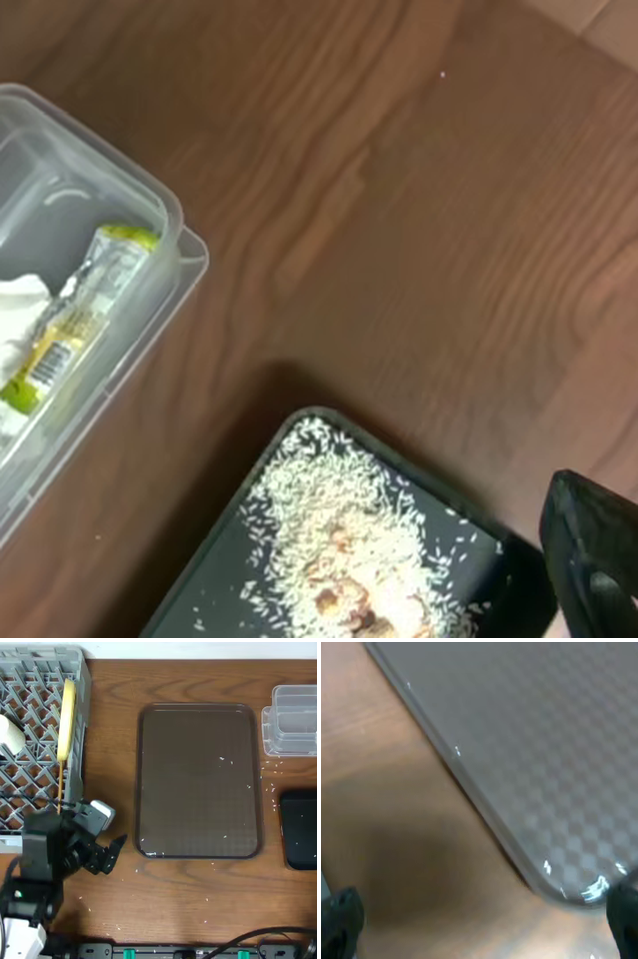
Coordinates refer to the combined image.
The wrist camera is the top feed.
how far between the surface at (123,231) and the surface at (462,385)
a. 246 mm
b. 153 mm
a.
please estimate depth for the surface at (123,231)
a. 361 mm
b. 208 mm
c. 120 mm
a.
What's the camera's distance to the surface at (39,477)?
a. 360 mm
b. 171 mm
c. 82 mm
a.
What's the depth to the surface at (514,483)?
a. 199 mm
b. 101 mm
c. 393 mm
c.
